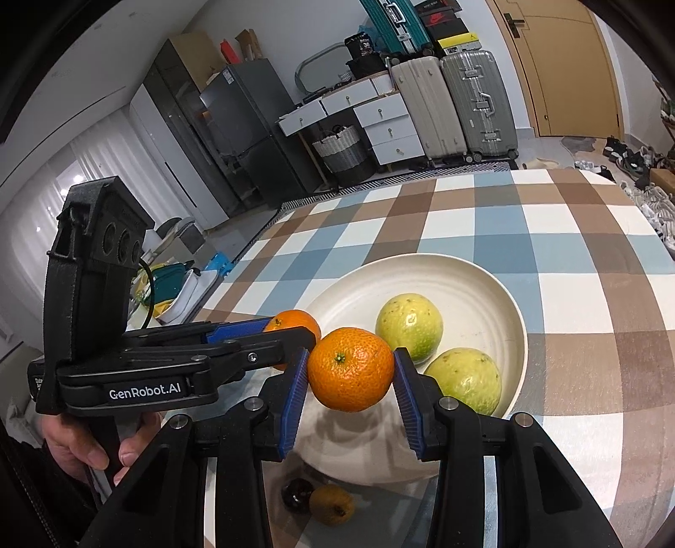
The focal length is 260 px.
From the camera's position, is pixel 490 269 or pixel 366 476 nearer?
pixel 366 476

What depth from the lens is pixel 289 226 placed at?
57.0 cm

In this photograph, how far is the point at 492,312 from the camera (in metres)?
0.193

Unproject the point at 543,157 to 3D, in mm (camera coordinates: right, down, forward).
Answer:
(1387, -971, 1280)

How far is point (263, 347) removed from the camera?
0.126 m

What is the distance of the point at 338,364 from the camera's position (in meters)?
0.111

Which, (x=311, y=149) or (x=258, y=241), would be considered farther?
(x=311, y=149)

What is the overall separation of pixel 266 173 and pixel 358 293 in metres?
2.518

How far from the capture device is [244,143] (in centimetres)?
210.0

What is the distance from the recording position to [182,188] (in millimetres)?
2943

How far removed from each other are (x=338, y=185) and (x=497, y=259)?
223.4 centimetres

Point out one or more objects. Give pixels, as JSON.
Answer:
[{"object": "dark bag", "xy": [362, 45]}]

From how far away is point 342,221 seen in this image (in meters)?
0.470

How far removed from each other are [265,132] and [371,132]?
3.237 ft

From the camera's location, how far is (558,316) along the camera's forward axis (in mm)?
169

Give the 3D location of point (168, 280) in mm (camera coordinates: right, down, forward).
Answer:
(-686, -42, 803)

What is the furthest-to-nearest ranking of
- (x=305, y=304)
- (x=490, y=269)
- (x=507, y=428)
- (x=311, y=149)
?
(x=311, y=149) > (x=305, y=304) > (x=490, y=269) > (x=507, y=428)

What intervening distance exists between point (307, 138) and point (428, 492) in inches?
100.36
